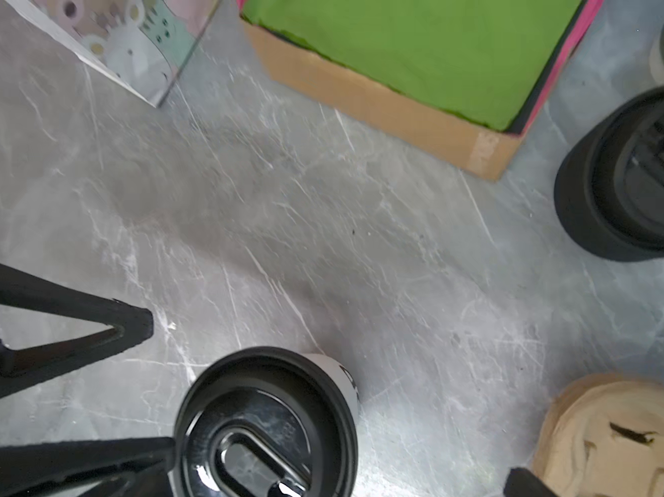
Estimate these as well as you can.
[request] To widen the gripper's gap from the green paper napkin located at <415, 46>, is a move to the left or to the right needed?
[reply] Left
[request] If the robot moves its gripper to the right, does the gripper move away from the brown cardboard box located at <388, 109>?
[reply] No
